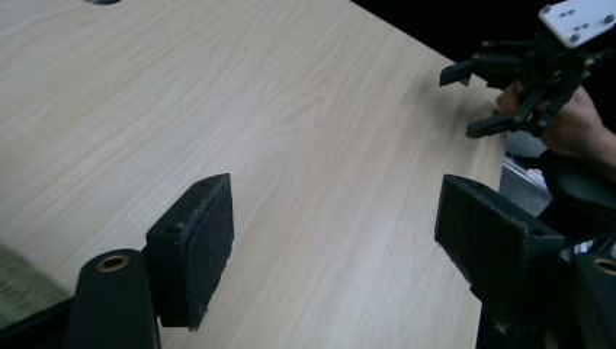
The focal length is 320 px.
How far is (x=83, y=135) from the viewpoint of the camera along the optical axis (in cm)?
27.0

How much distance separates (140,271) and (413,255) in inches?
10.99

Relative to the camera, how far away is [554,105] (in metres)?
0.318

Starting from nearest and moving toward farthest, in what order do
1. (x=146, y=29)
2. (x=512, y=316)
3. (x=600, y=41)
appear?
1. (x=512, y=316)
2. (x=600, y=41)
3. (x=146, y=29)

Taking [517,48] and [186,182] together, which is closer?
[186,182]

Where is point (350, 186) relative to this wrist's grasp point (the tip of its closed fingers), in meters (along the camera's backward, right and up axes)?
(-0.207, 0.034, -0.005)

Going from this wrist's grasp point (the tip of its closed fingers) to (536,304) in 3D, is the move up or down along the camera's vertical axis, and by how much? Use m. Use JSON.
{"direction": "down", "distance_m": 0.021}

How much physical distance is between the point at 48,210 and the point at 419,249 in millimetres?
314

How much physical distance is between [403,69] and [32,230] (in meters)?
0.439

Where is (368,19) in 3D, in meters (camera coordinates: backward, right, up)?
(-0.478, 0.091, 0.236)

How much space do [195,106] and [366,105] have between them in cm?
19.8

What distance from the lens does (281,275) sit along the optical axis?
25.8cm

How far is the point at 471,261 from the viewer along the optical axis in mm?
83

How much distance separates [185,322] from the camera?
2.74 inches

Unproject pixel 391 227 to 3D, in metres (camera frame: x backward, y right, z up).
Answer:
(-0.309, 0.082, -0.052)

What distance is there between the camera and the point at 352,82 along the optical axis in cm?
40.0

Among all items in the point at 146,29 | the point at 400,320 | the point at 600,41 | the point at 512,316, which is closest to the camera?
the point at 512,316

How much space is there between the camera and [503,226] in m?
0.072

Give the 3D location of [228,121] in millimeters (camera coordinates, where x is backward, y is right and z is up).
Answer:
(-320, -81, 54)

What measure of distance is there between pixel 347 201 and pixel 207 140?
0.487ft

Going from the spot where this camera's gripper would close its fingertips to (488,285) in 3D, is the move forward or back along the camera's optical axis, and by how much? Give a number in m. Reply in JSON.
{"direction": "back", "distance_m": 0.037}

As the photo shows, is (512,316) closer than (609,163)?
Yes

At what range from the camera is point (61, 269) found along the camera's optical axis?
0.220 metres

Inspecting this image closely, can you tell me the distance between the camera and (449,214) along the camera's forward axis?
9.4 centimetres

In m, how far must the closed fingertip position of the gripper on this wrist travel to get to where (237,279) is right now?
0.167

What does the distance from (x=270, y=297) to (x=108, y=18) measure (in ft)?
1.119

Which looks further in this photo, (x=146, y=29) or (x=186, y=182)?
(x=146, y=29)
